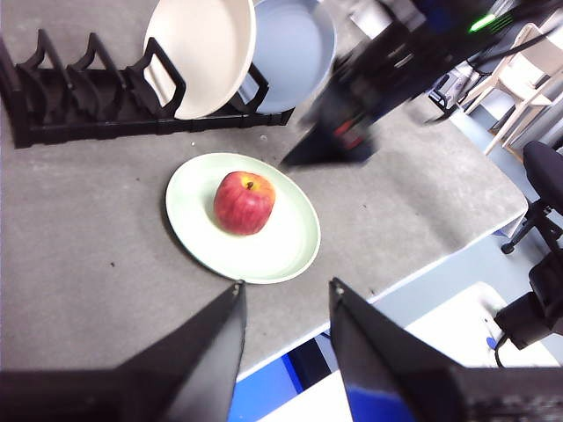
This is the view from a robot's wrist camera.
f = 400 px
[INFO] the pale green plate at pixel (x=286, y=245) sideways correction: left by 0.2 centimetres
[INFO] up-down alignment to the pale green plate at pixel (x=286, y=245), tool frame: down by 14.6 centimetres
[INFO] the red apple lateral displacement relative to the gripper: left by 4.9 centimetres
